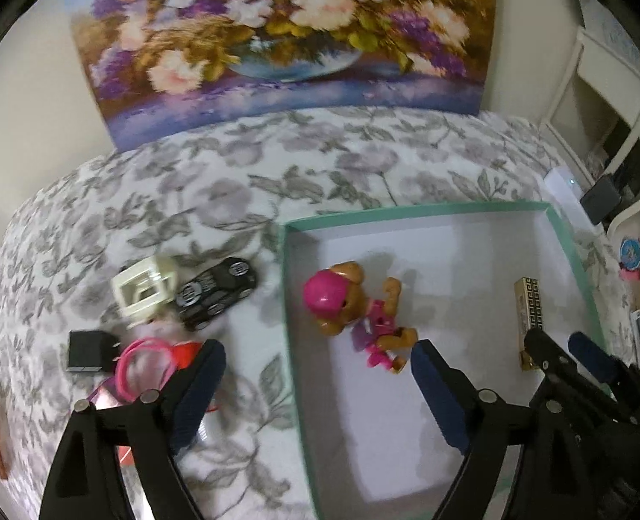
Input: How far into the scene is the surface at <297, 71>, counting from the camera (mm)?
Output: 276 millimeters.
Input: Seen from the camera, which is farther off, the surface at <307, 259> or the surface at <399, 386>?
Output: The surface at <307, 259>.
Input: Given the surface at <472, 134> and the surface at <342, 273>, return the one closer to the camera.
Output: The surface at <342, 273>.
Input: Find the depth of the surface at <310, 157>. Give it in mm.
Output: 270 millimeters.
